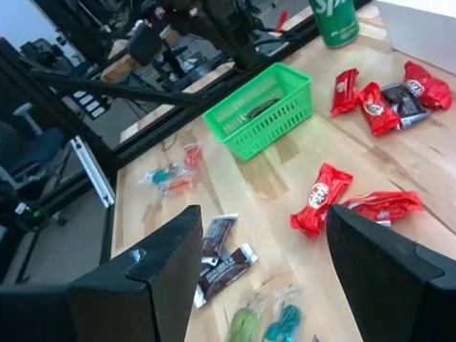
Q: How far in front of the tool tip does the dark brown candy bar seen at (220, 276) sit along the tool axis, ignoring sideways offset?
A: 16.4 centimeters
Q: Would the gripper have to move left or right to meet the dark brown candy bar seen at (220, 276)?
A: left
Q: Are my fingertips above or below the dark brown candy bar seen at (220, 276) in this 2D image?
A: above
